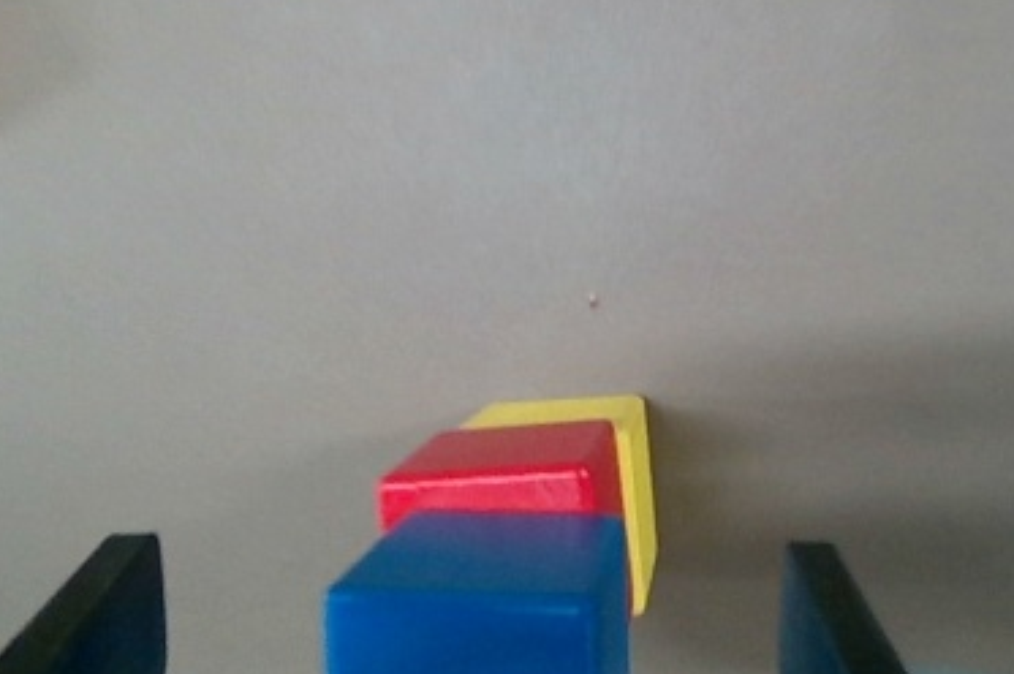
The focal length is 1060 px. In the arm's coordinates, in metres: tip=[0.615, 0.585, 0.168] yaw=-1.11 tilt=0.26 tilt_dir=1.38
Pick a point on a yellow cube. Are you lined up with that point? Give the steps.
Yellow cube: pixel (629, 433)
Where the gripper would land: (573, 463)
Offset right in the picture ≈ 0.005 m
Offset up in the picture ≈ -0.003 m
Picture right, in the arm's axes = (cos(yaw), sin(yaw)) = (cos(-1.11), sin(-1.11)) = (0.445, -0.896)
Picture up, in the arm's axes = (-sin(yaw), cos(yaw)) = (0.896, 0.445)
Move = offset right * picture right + offset up * picture up = 0.005 * (0.445, -0.896) + (-0.003) * (0.896, 0.445) = (0.000, -0.006) m
New position = tip + move = (0.615, 0.585) + (0.000, -0.006) = (0.615, 0.579) m
Distance to move = sqrt(0.000^2 + (-0.006)^2) = 0.006 m
Lined up (within 0.02 m)? 0.006 < 0.02, so yes
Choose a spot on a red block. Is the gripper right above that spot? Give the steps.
Red block: pixel (555, 466)
Where the gripper would land: (573, 463)
Offset right in the picture ≈ -0.003 m
Offset up in the picture ≈ 0.000 m
Picture right, in the arm's axes = (cos(yaw), sin(yaw)) = (cos(-1.11), sin(-1.11)) = (0.445, -0.896)
Picture up, in the arm's axes = (-sin(yaw), cos(yaw)) = (0.896, 0.445)
Move = offset right * picture right + offset up * picture up = -0.003 * (0.445, -0.896) + 0.000 * (0.896, 0.445) = (-0.001, 0.003) m
New position = tip + move = (0.615, 0.585) + (-0.001, 0.003) = (0.614, 0.588) m
Distance to move = sqrt((-0.001)^2 + 0.003^2) = 0.003 m
Lined up (within 0.02 m)? 0.003 < 0.02, so yes
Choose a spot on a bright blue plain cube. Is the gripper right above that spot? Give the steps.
Bright blue plain cube: pixel (477, 637)
Where the gripper would land: (573, 463)
Offset right in the picture ≈ -0.007 m
Offset up in the picture ≈ -0.019 m
Picture right, in the arm's axes = (cos(yaw), sin(yaw)) = (cos(-1.11), sin(-1.11)) = (0.445, -0.896)
Picture up, in the arm's axes = (-sin(yaw), cos(yaw)) = (0.896, 0.445)
Move = offset right * picture right + offset up * picture up = -0.007 * (0.445, -0.896) + (-0.019) * (0.896, 0.445) = (-0.020, -0.002) m
New position = tip + move = (0.615, 0.585) + (-0.020, -0.002) = (0.595, 0.583) m
Distance to move = sqrt((-0.020)^2 + (-0.002)^2) = 0.02010 m
Lined up (within 0.02 m)? 0.02010 >= 0.02, so no
